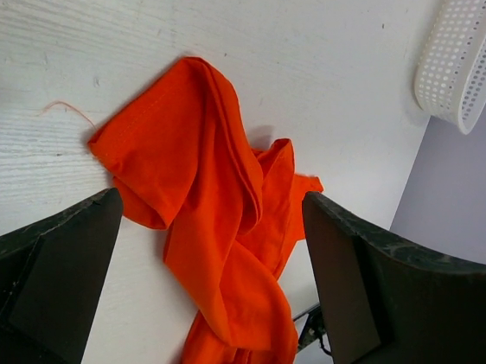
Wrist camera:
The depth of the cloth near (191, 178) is 25.8 cm.
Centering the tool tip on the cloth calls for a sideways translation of 1.9 cm to the left.
